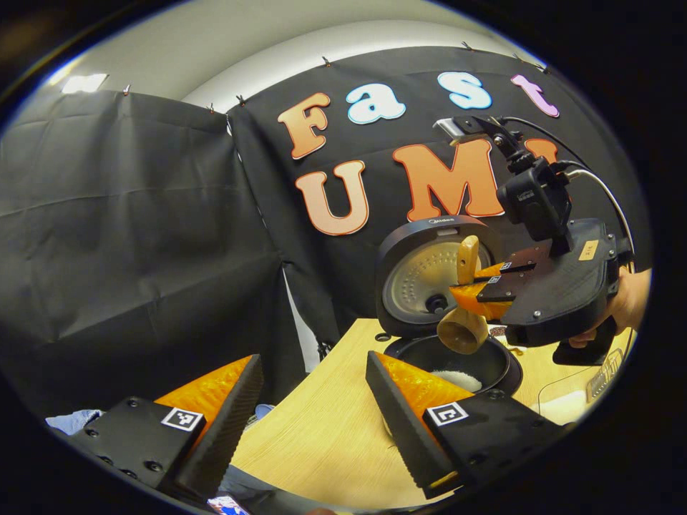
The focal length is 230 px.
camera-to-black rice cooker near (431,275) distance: 370 mm
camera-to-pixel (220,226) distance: 784 mm
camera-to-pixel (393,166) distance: 752 mm
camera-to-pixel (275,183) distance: 1007 mm
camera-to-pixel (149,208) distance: 489 mm
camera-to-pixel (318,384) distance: 491 mm
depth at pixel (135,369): 340 mm
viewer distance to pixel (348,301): 1087 mm
